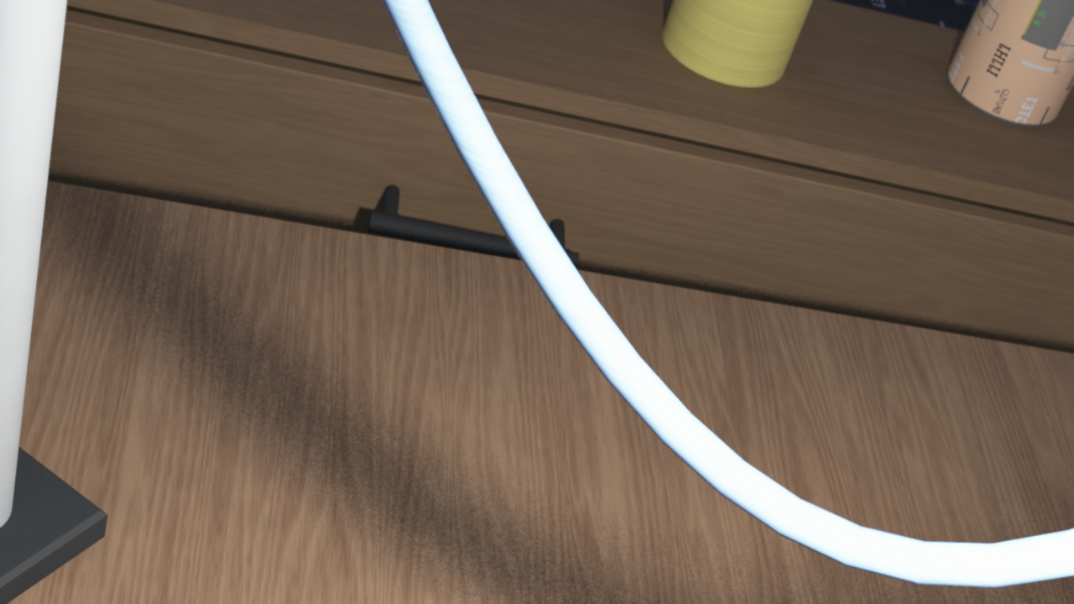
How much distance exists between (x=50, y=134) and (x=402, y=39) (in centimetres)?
14.7

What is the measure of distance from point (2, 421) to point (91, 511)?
61 mm

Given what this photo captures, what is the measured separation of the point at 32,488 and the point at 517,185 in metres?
0.277

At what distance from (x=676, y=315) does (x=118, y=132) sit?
30.7 cm

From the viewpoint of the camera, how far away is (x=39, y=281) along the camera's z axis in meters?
0.709

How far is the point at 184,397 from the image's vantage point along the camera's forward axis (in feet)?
2.231

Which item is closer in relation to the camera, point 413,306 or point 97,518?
point 97,518

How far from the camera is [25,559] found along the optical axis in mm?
583

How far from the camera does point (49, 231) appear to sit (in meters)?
0.733

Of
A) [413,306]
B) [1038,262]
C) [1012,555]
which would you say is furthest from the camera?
[1038,262]

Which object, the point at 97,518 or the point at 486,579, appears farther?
the point at 486,579

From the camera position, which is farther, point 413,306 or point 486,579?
point 413,306

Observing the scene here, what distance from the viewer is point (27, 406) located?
0.656 metres

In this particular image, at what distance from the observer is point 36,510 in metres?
0.600

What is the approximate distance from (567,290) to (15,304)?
0.202 m

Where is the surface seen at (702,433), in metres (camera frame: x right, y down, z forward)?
(0.037, 0.029, 0.402)

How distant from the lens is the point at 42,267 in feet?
2.348

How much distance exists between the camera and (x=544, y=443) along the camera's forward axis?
0.712 metres

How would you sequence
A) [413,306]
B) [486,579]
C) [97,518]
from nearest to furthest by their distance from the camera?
[97,518]
[486,579]
[413,306]

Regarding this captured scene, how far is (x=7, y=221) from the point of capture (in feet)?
1.656

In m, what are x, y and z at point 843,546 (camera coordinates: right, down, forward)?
(0.066, 0.053, 0.389)

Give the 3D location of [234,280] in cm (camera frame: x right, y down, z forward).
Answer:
(-12.5, -0.9, 74.0)
